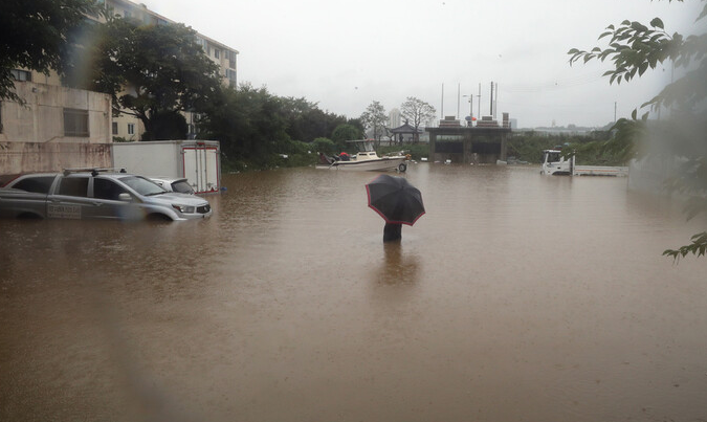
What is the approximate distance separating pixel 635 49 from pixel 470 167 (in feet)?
151

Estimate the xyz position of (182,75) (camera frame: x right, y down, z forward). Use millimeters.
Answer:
(-9913, -7925, 30675)

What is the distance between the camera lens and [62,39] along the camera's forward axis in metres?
7.00

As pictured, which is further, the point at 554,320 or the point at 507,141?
the point at 507,141

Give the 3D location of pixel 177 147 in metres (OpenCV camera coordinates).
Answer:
(-5.82, -2.15, 17.65)

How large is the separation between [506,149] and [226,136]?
3218 centimetres

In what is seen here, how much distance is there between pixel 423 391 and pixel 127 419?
7.10ft

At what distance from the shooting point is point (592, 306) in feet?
21.1

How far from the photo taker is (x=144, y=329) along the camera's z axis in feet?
18.5

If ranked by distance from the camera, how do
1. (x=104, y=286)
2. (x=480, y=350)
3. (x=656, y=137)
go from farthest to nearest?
(x=104, y=286), (x=480, y=350), (x=656, y=137)

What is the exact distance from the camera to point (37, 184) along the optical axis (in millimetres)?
12198

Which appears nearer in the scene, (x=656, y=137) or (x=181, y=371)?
(x=656, y=137)

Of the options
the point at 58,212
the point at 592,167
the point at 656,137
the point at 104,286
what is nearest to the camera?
the point at 656,137

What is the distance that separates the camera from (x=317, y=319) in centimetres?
595

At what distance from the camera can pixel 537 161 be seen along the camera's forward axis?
54038 millimetres

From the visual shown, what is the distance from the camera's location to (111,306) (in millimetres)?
6453

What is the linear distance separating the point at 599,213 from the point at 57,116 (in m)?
18.0

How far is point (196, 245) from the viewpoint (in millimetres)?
10101

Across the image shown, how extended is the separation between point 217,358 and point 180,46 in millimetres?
28950

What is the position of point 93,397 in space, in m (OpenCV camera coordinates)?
(-1.95, 1.40, 4.16)

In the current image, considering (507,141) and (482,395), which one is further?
(507,141)

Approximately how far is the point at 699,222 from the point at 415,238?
903cm

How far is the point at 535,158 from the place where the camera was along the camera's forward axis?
5461 cm
